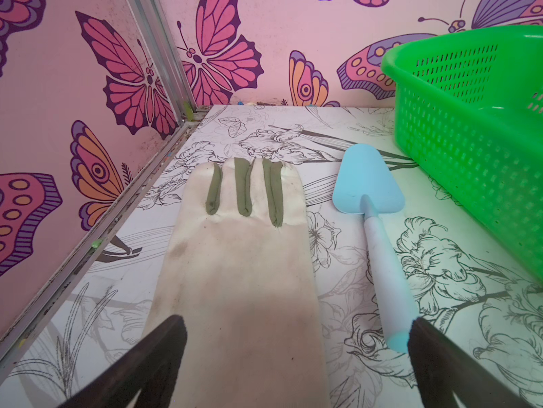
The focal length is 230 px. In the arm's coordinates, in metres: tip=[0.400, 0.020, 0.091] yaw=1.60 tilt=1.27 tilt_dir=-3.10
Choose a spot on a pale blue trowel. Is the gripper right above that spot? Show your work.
Pale blue trowel: at (369, 184)
Where the gripper would land: (303, 373)
Gap right in the picture: about 0.075 m
Gap up in the picture: about 0.157 m
Picture right, in the arm's axes = (cos(yaw), sin(yaw)) = (cos(1.60), sin(1.60)) = (-0.029, 1.000)
Picture up, in the arm's axes = (-sin(yaw), cos(yaw)) = (-1.000, -0.029)
Move = gap right * picture right + gap up * picture up = 0.075 * (-0.029, 1.000) + 0.157 * (-1.000, -0.029) = (-0.159, 0.070) m
Goal = tip + move = (0.400, 0.020) + (-0.159, 0.070) = (0.241, 0.090) m
Distance to move = sqrt((-0.159)^2 + 0.070^2) = 0.174 m
Lined up (within 0.02 m)? 0.174 >= 0.02, so no
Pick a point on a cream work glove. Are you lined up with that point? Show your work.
Cream work glove: at (240, 269)
Where the gripper would land: (303, 373)
Gap right in the picture: about -0.053 m
Gap up in the picture: about 0.069 m
Picture right, in the arm's axes = (cos(yaw), sin(yaw)) = (cos(1.60), sin(1.60)) = (-0.029, 1.000)
Picture up, in the arm's axes = (-sin(yaw), cos(yaw)) = (-1.000, -0.029)
Move = gap right * picture right + gap up * picture up = -0.053 * (-0.029, 1.000) + 0.069 * (-1.000, -0.029) = (-0.067, -0.055) m
Goal = tip + move = (0.400, 0.020) + (-0.067, -0.055) = (0.333, -0.035) m
Distance to move = sqrt((-0.067)^2 + (-0.055)^2) = 0.087 m
Lined up (within 0.02 m)? 0.087 >= 0.02, so no
